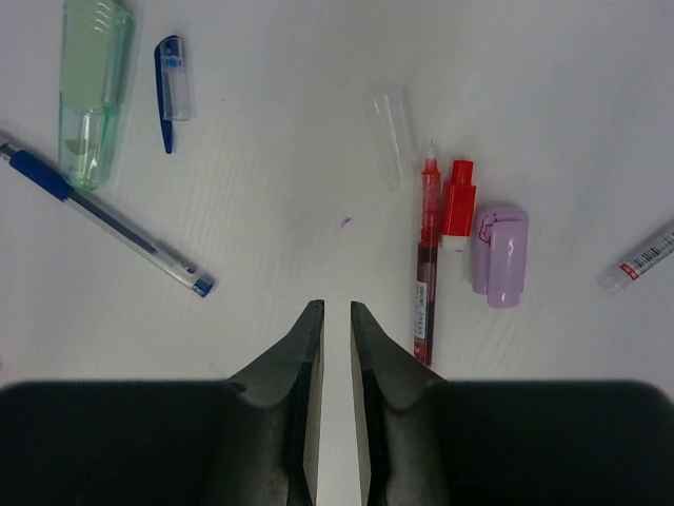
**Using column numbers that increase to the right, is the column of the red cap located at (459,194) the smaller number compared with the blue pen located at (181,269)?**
no

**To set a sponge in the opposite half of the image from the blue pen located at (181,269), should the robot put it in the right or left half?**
right

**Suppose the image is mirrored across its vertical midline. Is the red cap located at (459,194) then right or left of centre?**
left

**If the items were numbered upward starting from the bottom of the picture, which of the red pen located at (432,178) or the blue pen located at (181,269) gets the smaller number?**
the blue pen

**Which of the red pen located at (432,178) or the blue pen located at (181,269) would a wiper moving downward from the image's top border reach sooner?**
the red pen

